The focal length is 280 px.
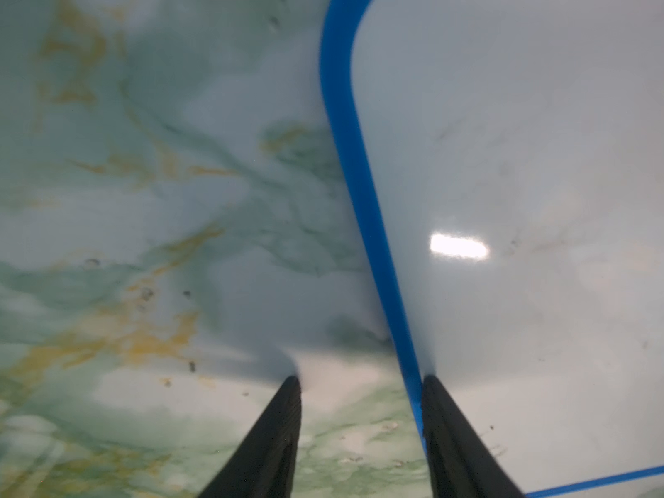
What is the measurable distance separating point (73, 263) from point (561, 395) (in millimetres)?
169

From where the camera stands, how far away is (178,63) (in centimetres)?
5.4

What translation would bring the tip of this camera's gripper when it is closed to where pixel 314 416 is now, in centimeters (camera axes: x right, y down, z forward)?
(-1.3, 1.4, 1.5)

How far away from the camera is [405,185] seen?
66 millimetres

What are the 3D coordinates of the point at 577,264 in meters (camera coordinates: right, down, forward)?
(0.071, 0.004, 0.076)

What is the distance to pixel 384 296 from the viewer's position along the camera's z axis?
0.08 metres

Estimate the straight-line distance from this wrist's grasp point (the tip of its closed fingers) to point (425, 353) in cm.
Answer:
2.9

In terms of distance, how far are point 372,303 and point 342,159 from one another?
0.04m

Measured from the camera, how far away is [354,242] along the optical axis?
0.07 m

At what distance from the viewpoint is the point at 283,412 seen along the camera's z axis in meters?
0.08

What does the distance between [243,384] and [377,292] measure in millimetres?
58

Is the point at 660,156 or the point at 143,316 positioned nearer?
the point at 660,156

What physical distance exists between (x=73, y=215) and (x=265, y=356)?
6.2 centimetres

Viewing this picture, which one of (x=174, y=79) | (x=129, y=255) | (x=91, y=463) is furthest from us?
(x=91, y=463)

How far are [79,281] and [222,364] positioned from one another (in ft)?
0.15

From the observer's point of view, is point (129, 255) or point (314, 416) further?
point (314, 416)

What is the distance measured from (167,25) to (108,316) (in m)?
0.07

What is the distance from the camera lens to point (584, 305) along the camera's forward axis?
8.4 cm

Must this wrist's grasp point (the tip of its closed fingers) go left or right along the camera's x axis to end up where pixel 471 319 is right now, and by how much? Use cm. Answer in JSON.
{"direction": "right", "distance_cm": 3.8}

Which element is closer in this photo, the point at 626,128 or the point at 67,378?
the point at 626,128

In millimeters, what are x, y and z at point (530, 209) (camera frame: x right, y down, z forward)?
(51, -9, 68)

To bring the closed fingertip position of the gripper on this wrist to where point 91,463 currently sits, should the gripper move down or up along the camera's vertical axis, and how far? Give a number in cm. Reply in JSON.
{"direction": "down", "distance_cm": 3.6}

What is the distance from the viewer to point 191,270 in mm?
78

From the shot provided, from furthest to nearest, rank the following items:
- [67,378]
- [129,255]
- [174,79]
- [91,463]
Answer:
1. [91,463]
2. [67,378]
3. [129,255]
4. [174,79]

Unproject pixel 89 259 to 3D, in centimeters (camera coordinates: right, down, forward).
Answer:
(-6.2, 0.2, 7.6)

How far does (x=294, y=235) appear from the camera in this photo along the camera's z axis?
0.07 metres

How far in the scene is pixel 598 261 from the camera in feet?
0.25
